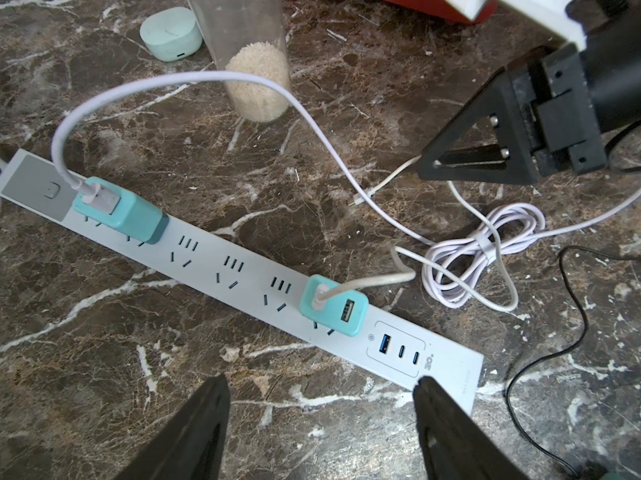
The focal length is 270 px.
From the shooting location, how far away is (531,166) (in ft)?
0.563

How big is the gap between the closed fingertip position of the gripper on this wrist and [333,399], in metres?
0.145

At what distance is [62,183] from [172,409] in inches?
8.07

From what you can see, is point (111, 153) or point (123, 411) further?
point (111, 153)

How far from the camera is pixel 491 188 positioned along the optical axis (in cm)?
26.3

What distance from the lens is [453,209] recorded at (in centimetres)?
25.8

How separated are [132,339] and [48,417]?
8.4 centimetres

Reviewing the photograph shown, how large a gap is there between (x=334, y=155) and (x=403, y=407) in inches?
8.56

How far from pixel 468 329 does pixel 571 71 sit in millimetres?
181

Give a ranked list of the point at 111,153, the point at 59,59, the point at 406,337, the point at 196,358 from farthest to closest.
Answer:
the point at 59,59
the point at 111,153
the point at 196,358
the point at 406,337

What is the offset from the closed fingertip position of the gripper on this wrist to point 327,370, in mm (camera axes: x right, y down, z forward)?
(6, 52, 131)

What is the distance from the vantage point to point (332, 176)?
0.872ft

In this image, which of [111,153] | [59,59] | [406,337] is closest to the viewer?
[406,337]

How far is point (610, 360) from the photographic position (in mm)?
227

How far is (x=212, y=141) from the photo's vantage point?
0.903 feet

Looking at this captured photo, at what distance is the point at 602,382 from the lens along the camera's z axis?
0.733 ft

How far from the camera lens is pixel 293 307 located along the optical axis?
207mm

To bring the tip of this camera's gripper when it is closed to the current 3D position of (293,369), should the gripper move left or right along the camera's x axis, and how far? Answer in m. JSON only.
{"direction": "left", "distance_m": 0.022}

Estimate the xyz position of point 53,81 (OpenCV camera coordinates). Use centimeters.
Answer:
(-29.4, -16.5, 29.3)

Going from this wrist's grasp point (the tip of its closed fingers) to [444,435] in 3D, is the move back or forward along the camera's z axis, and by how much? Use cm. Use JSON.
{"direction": "back", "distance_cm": 2.3}

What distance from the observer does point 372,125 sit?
0.278m

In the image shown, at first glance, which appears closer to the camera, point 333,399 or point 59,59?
point 333,399

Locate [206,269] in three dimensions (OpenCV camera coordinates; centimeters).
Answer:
(-9.1, 2.2, 21.4)

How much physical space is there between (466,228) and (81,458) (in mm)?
373

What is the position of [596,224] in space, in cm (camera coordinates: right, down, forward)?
(25.8, -1.4, 25.4)

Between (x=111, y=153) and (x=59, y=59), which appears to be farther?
(x=59, y=59)

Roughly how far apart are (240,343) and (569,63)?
0.271 metres
